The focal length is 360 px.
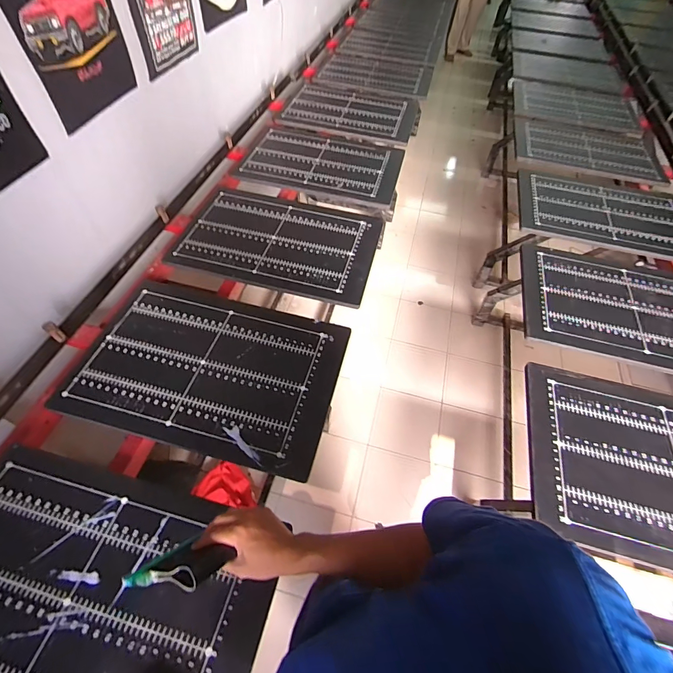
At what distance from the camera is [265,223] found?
4.046ft

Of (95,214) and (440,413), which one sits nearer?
(95,214)

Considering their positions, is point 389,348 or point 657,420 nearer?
point 657,420

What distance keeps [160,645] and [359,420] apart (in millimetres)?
1296

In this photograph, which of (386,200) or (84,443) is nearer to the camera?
(84,443)

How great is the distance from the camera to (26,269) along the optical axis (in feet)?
2.824

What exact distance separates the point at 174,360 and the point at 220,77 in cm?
133.1

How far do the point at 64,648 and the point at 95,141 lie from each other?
1.118 meters

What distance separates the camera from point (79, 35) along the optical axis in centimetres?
86.8

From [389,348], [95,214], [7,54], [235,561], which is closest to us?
[235,561]

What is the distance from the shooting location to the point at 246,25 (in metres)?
1.623

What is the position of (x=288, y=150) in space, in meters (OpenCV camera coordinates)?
(-0.202, -0.786, 1.536)

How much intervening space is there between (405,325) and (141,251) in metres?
1.525

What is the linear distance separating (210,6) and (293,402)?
1.522 metres

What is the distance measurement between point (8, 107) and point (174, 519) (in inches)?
36.19

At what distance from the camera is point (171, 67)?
121.9 centimetres

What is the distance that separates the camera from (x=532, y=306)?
1056 millimetres

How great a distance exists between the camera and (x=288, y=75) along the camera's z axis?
205.3 centimetres

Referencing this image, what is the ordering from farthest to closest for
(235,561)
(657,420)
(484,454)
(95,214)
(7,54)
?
1. (484,454)
2. (95,214)
3. (657,420)
4. (7,54)
5. (235,561)

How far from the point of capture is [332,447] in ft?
5.624

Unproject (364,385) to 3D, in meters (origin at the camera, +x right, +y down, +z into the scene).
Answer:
(0.146, 0.259, 1.913)

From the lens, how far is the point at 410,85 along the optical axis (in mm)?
2077

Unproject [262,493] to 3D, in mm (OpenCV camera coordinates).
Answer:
(-307, 649, 1504)
